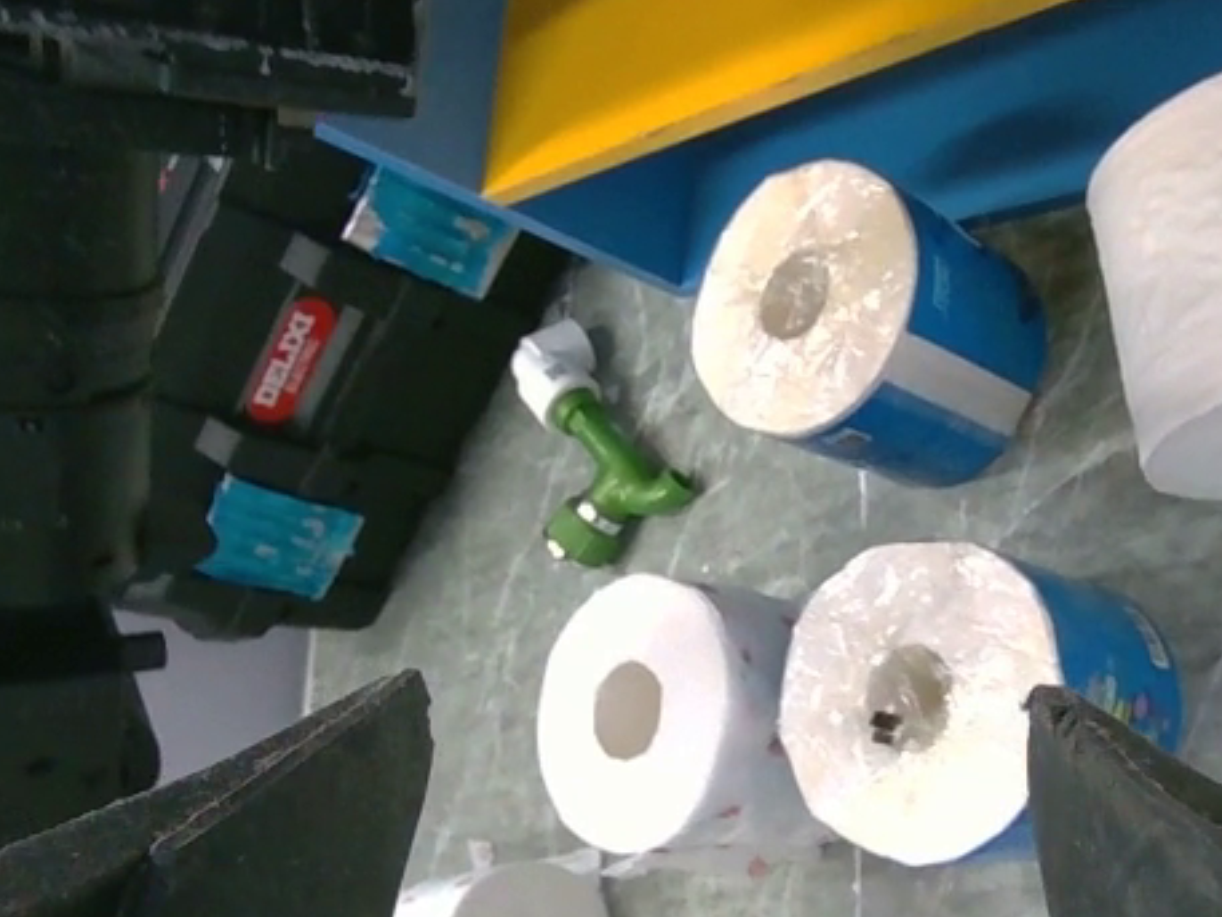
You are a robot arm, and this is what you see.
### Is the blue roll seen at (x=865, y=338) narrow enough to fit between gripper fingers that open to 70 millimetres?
no

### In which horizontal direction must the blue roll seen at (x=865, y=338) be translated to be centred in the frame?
left

